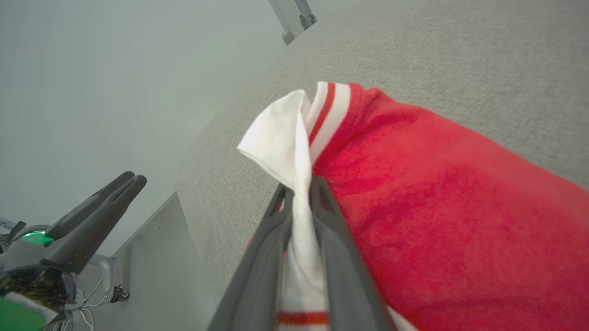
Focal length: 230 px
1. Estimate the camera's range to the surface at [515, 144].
0.134 m
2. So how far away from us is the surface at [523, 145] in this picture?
0.132 m
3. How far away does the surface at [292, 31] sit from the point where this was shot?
0.821 m
